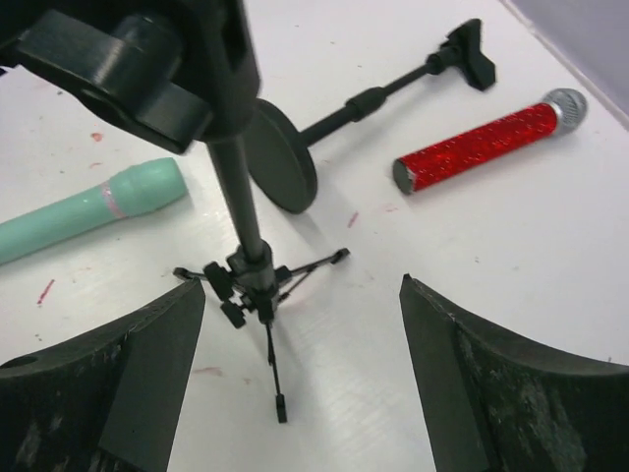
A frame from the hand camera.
Question: Tell me how much farther the gripper must advance to line up with the red microphone at pixel column 560, row 113. Measure in centimetres. Round it. Leave out the unit.
Answer: 28

Question: How far does the hand need to go straight ahead to be even with the mint-green microphone at pixel column 149, row 186 in centimetres? Round it. Leave out the unit.
Answer: 18

Question: In which lateral direction, left or right, does the red microphone at pixel column 560, row 113 sit relative to the gripper?
Answer: right

Question: Please say whether the mint-green microphone at pixel column 149, row 186 lies to the right of the robot's hand.
Answer: no

